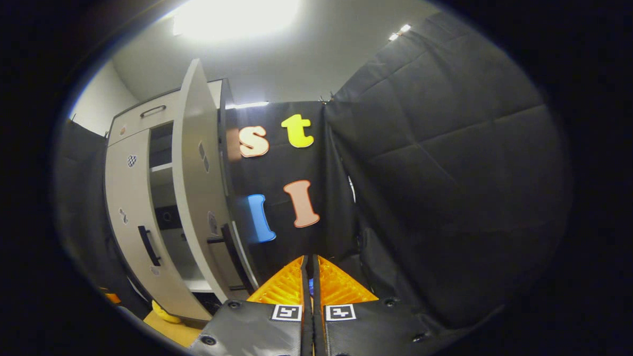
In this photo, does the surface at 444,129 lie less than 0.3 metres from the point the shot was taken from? no
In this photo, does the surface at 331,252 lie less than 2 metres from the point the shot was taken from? yes
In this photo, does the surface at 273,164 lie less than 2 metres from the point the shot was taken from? yes
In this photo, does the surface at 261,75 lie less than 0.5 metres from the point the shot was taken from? no
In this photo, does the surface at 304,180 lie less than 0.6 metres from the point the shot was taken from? no
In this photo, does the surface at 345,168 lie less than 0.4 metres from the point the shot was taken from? no
